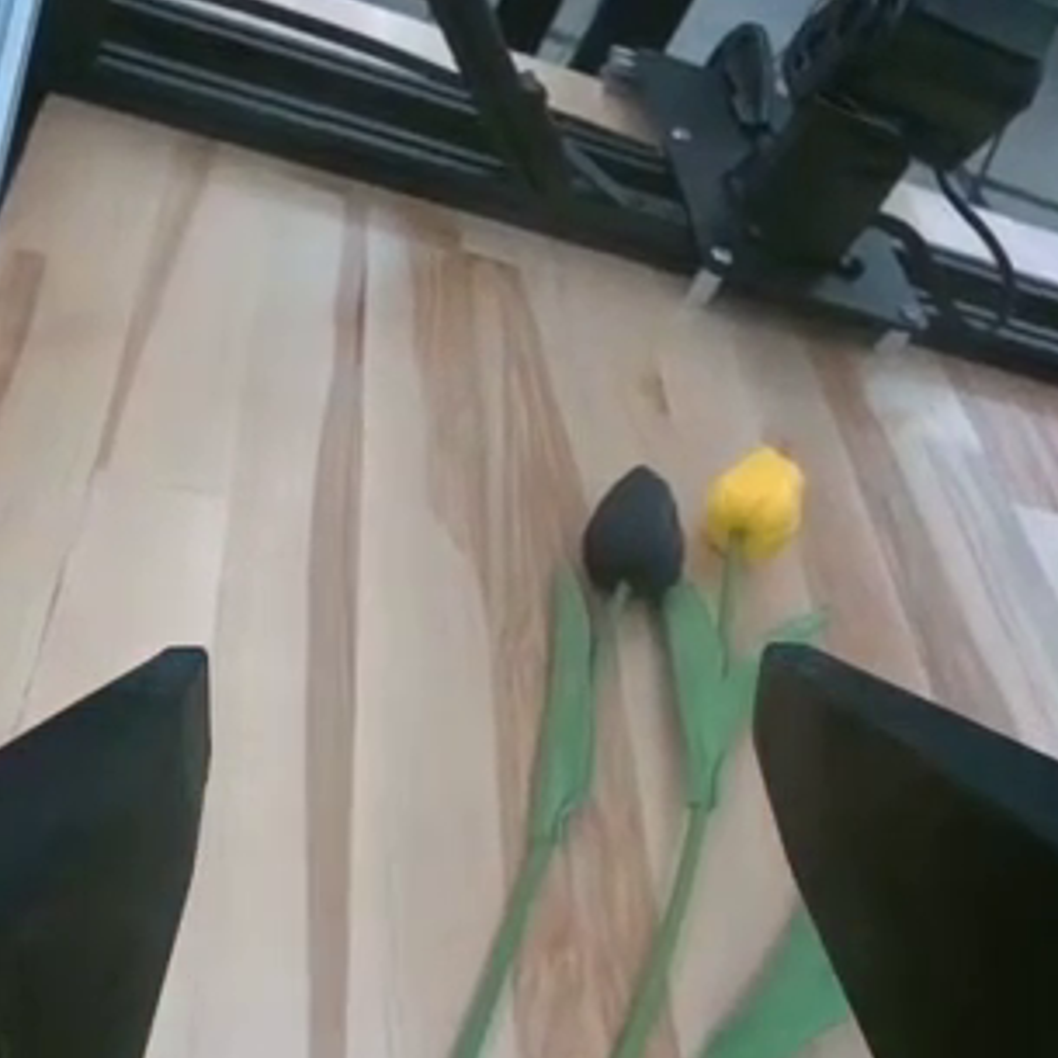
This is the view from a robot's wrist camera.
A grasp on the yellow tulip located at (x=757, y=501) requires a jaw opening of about 4.3 centimetres.
